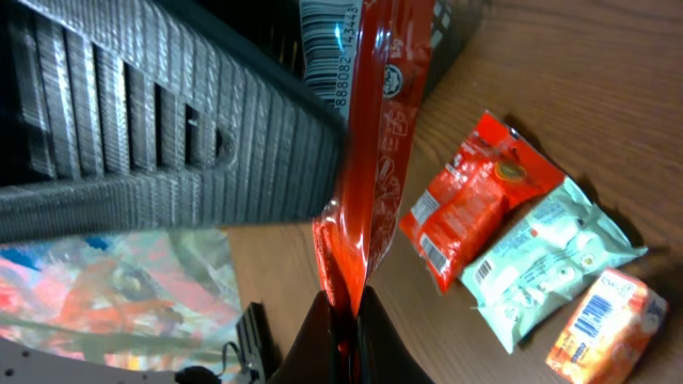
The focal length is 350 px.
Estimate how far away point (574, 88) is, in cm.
33.4
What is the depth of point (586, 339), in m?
0.210
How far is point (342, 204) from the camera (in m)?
0.077
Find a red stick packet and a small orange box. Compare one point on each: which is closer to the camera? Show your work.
Red stick packet: pixel (498, 174), depth ≈ 32.2 cm
Small orange box: pixel (615, 321), depth ≈ 20.3 cm
Compare the depths: 20.3 < 32.2
Closer: small orange box
